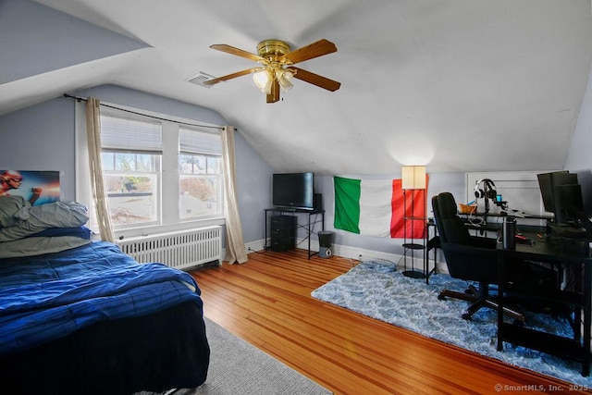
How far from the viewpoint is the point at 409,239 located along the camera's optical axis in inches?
155

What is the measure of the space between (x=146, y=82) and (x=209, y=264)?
268 cm

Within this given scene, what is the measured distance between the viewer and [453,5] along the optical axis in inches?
65.1

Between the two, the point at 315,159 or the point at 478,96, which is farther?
the point at 315,159

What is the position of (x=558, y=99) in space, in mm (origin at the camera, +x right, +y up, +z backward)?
(2254, 843, -2213)

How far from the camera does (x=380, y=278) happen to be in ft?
11.3

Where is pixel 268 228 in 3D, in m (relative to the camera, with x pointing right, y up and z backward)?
(-0.55, -0.61, -5.15)

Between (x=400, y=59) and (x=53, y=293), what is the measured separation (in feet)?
9.46

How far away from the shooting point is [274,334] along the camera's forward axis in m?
2.23

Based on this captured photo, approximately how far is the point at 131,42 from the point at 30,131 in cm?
151

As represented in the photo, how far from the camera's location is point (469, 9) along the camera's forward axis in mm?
1673

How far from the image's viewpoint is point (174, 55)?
239 centimetres

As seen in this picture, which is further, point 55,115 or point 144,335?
point 55,115

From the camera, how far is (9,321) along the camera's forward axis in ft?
3.54

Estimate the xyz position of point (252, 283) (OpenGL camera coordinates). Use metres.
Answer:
(-0.57, -1.12, -3.35)

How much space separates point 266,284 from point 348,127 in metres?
2.29

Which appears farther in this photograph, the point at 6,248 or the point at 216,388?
the point at 6,248

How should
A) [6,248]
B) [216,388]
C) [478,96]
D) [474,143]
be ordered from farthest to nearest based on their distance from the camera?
[474,143] > [478,96] > [6,248] > [216,388]

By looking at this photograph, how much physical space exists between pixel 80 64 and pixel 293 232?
12.7ft

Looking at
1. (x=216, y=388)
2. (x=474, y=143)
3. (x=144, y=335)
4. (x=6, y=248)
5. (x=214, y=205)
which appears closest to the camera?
(x=144, y=335)

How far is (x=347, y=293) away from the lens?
3.01 metres

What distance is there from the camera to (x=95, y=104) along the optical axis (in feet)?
9.49

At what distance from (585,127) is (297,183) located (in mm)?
3429
